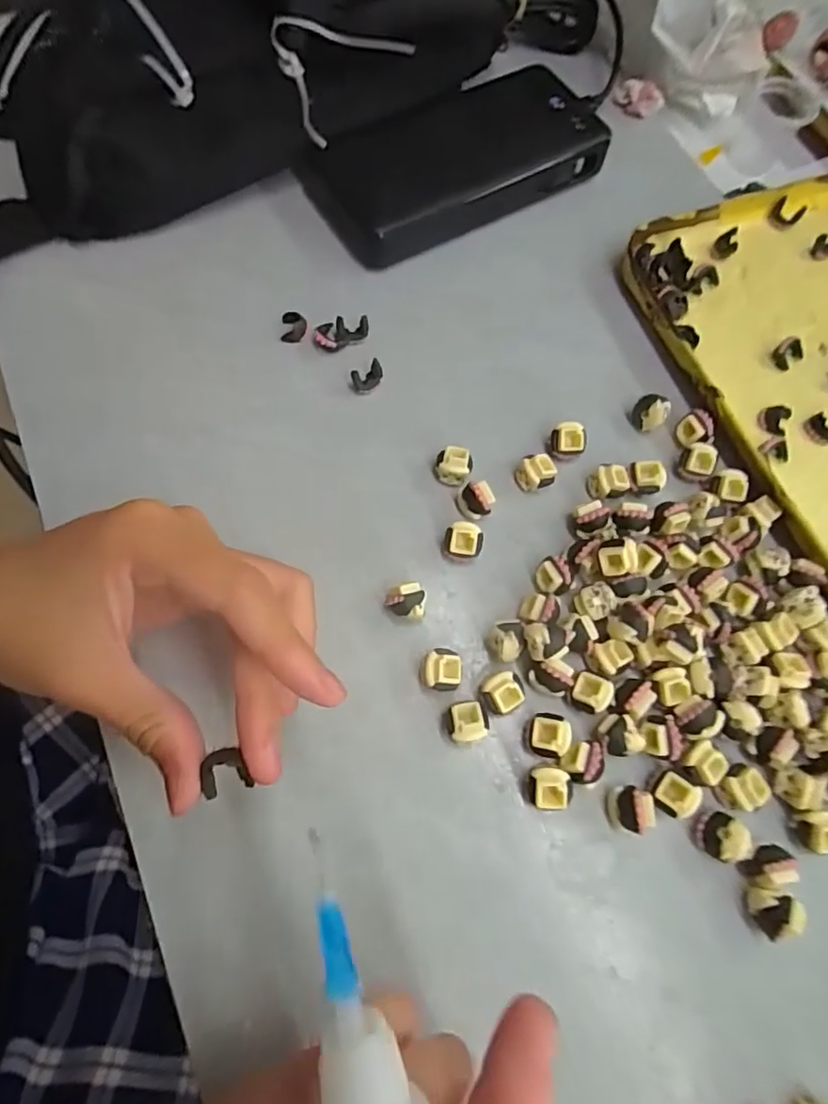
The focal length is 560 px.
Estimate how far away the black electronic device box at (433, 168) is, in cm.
30.9
